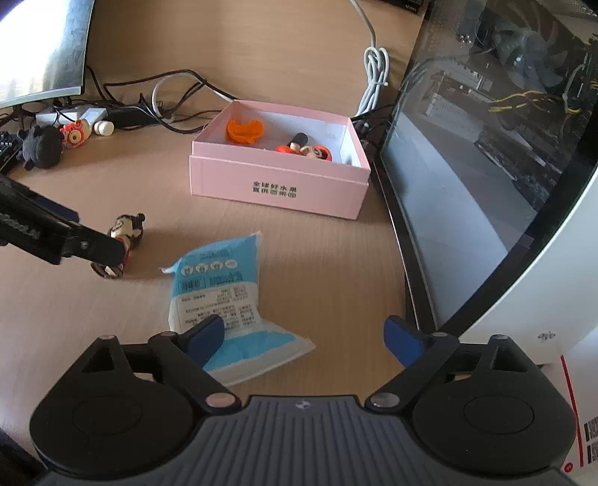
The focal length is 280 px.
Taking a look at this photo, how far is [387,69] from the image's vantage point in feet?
1.201

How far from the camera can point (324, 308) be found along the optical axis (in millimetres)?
235

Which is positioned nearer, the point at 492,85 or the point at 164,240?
the point at 492,85

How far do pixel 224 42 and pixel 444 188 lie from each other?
44.1 centimetres

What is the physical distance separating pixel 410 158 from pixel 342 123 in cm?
15.7

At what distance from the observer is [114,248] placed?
0.495ft

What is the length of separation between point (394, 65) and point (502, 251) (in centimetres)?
41.2

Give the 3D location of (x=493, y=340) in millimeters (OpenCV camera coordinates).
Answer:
(67, 30, 77)

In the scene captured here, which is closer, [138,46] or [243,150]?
[243,150]

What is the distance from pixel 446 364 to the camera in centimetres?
7.0

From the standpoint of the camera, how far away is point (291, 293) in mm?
240

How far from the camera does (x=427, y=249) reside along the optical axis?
24.8 cm

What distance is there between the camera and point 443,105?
25.4 centimetres

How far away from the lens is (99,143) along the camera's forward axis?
356mm

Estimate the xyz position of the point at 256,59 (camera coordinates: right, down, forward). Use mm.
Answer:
(-80, -343, 403)

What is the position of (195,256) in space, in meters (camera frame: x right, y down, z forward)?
(-0.076, 0.002, 0.190)

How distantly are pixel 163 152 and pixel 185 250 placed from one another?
21.2 cm

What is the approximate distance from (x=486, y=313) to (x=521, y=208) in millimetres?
67

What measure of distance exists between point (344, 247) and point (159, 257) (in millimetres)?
188

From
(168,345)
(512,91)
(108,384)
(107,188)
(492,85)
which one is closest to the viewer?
(108,384)

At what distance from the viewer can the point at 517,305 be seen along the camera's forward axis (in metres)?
0.118

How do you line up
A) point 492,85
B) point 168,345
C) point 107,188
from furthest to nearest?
1. point 107,188
2. point 492,85
3. point 168,345

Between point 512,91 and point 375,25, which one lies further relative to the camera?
point 375,25
